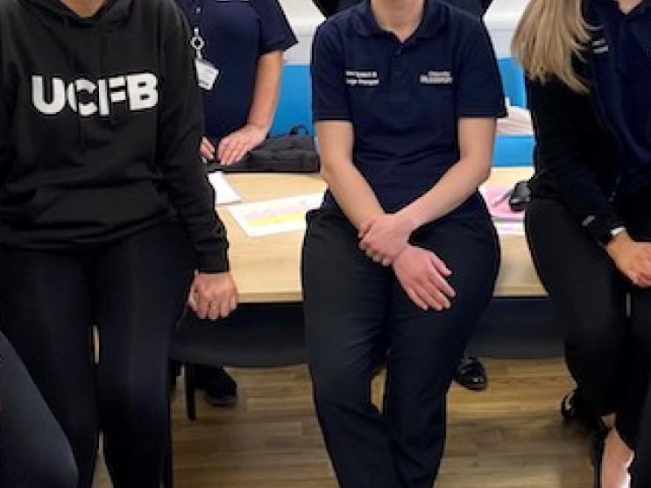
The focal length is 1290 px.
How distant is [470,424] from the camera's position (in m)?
3.65

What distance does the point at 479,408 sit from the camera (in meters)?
3.75

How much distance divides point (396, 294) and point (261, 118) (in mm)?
1245

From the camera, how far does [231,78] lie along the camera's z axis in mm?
3788

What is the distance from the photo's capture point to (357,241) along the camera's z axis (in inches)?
108

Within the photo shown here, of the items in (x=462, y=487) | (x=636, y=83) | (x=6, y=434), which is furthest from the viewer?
(x=462, y=487)

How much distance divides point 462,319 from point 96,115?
86cm

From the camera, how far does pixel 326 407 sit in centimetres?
256

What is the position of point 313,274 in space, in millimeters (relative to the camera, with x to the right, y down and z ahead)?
(-24, 64, 2687)

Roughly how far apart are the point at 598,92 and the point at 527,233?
0.34 metres

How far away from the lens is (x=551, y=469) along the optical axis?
3339 millimetres

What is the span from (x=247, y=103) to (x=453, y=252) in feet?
4.27

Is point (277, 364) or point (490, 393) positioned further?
point (490, 393)

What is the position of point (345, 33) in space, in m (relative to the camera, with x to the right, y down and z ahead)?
(0.05, -0.45, 2.81)

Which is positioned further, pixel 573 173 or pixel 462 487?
pixel 462 487

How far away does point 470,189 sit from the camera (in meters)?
2.75

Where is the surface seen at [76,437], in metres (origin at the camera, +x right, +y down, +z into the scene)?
(-0.49, 0.38, 2.57)

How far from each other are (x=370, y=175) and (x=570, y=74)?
0.48 metres

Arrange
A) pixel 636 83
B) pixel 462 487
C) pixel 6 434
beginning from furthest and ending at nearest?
pixel 462 487, pixel 636 83, pixel 6 434

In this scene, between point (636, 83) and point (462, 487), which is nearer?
point (636, 83)

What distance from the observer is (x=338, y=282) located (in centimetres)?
266

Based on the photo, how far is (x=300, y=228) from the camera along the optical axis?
3.03 metres

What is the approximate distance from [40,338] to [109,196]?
13.3 inches
